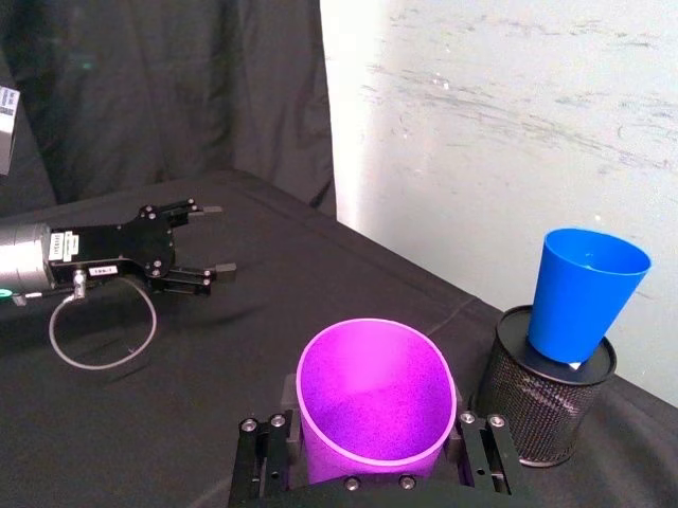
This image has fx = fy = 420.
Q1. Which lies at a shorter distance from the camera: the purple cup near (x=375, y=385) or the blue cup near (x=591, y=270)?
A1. Closer: the purple cup

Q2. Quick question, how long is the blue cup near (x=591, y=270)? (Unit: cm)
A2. It's 9.4 cm long.

